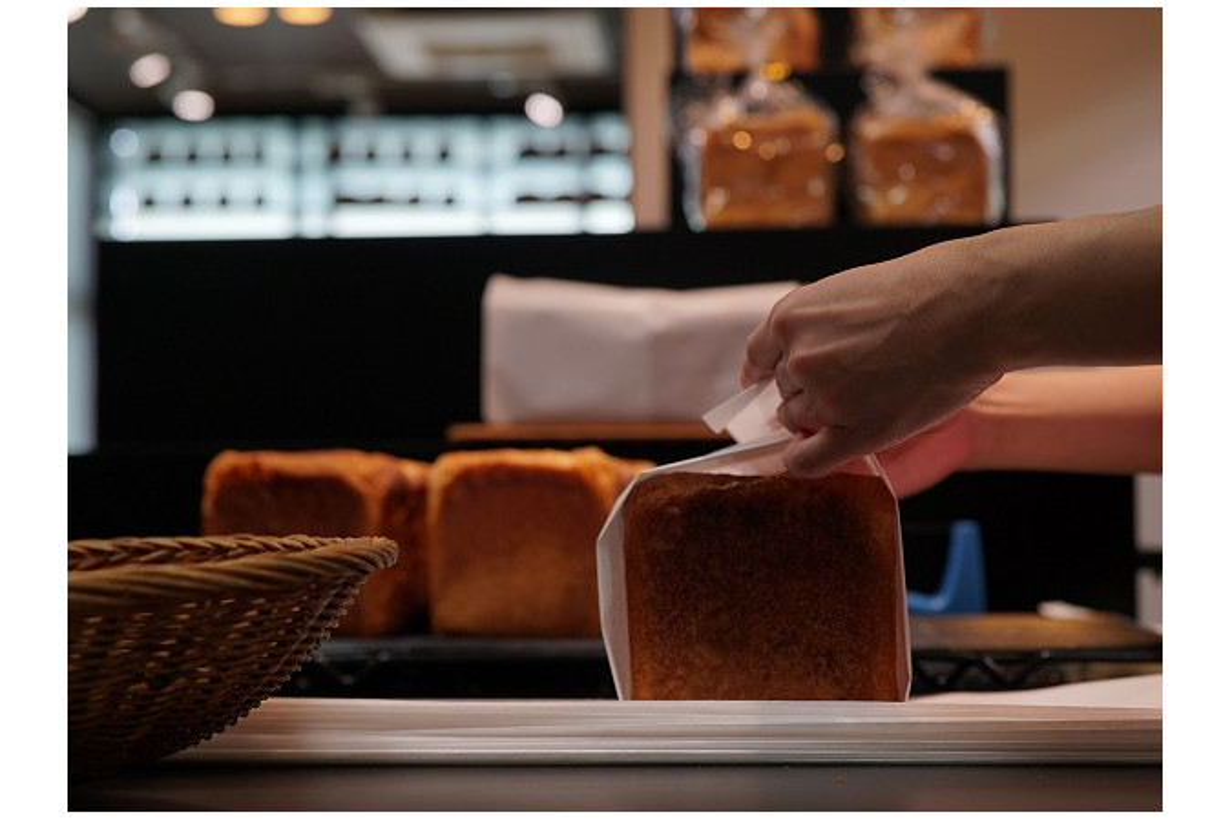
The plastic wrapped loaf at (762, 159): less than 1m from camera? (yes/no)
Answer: no
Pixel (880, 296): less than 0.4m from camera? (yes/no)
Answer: no
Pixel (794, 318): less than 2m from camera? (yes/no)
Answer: yes
